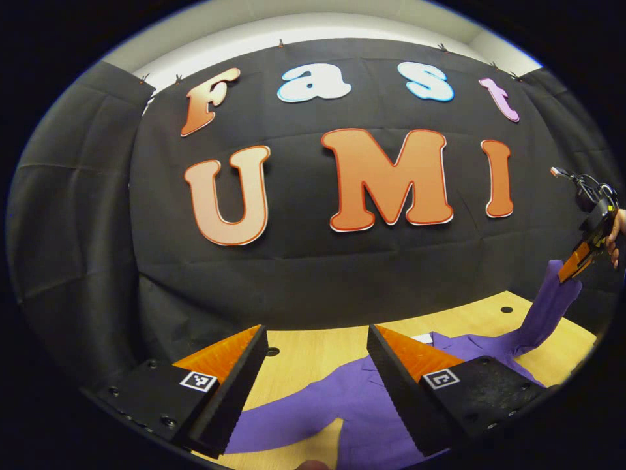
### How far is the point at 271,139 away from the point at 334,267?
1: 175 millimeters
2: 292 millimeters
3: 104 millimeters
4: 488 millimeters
4

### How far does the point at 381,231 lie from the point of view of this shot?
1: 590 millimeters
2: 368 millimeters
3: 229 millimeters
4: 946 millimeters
1

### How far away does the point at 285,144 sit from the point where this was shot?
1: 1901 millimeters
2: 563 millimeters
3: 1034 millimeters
2

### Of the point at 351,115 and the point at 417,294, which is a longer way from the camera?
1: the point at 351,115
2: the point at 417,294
2

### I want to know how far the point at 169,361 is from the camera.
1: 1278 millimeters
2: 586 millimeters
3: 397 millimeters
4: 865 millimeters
2

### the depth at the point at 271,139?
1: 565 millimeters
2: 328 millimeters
1

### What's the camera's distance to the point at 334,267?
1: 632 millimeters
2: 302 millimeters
1

